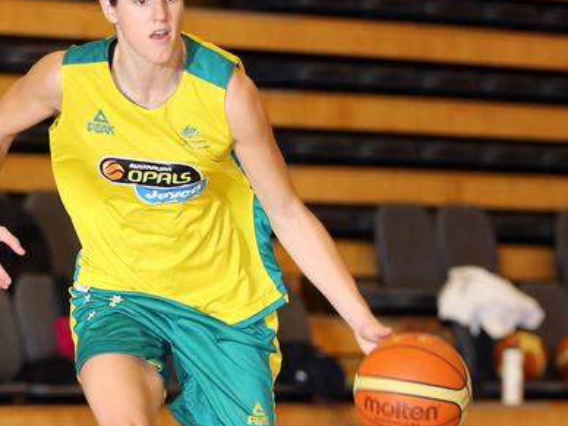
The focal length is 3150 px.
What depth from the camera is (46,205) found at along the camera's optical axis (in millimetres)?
15642

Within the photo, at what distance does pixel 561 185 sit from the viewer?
19.9m

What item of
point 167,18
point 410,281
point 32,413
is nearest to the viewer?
point 167,18

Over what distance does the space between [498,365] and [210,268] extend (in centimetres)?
802

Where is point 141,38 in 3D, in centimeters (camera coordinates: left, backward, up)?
(33, -728, 40)

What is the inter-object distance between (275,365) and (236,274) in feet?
0.90

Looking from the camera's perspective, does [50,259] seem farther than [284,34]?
No

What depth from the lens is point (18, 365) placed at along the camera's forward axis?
14.2 m

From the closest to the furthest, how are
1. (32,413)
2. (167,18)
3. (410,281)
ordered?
1. (167,18)
2. (32,413)
3. (410,281)

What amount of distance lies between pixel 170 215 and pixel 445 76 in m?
11.8

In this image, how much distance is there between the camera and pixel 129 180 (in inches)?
302

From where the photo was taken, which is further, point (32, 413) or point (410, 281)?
point (410, 281)

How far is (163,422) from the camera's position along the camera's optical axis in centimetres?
1354

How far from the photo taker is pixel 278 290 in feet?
26.8

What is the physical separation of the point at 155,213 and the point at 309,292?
9.67 meters

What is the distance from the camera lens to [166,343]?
7.91 metres

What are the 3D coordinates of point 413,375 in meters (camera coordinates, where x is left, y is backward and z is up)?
(-0.32, -7.85, -0.41)

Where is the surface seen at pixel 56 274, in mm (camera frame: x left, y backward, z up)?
(1091, -15066, -295)

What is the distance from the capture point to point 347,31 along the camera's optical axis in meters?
19.1

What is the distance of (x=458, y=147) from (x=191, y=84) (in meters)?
11.9

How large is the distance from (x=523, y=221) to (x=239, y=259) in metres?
11.2

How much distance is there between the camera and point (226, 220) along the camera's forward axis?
8.05 m
